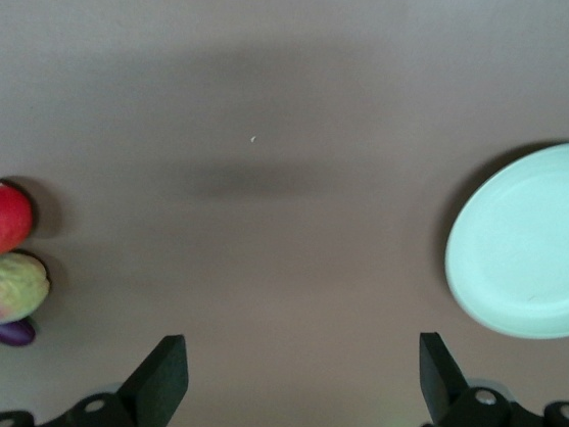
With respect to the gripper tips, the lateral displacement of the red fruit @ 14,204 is 32cm to the left.
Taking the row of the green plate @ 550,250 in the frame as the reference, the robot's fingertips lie below it.
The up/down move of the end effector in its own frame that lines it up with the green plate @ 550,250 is 3cm down.
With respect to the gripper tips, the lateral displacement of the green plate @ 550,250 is 25cm to the right.
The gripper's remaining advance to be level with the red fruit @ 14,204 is 25cm.
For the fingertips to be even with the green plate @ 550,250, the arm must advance 25cm.
